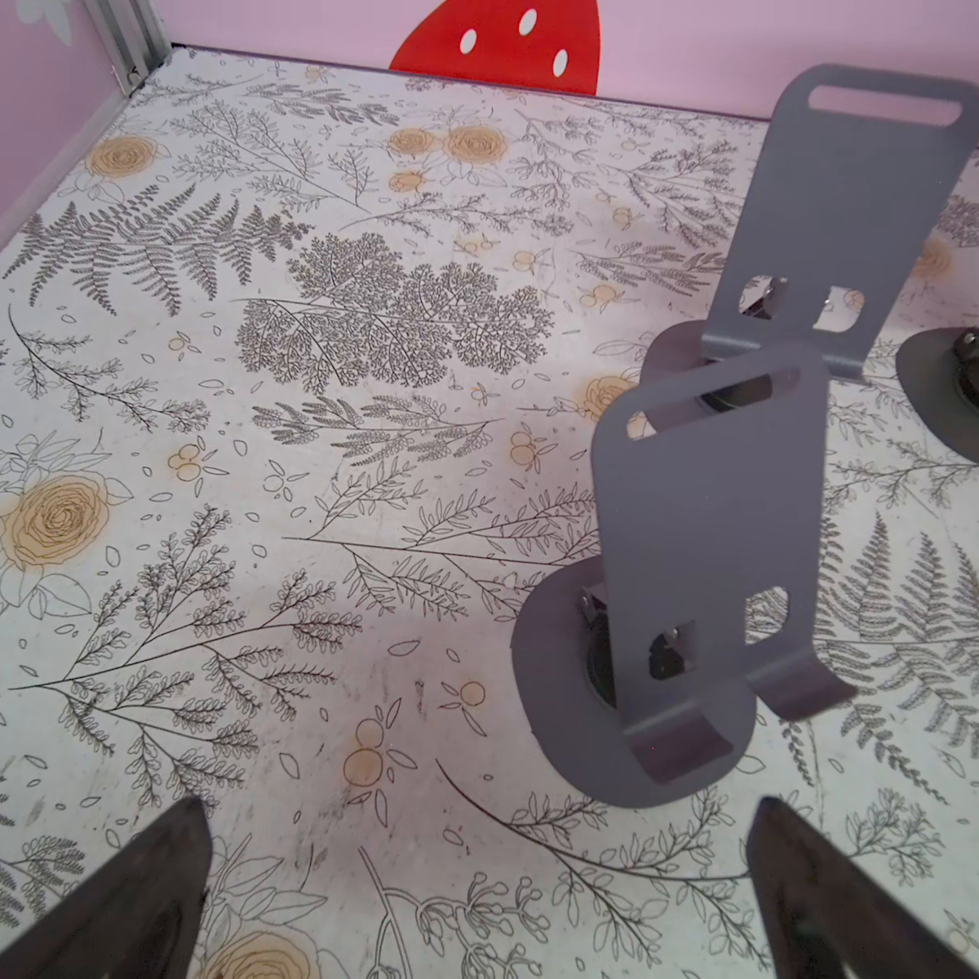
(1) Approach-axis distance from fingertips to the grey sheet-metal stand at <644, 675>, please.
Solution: Approx. 4.0 centimetres.
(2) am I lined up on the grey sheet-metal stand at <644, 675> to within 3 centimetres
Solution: no
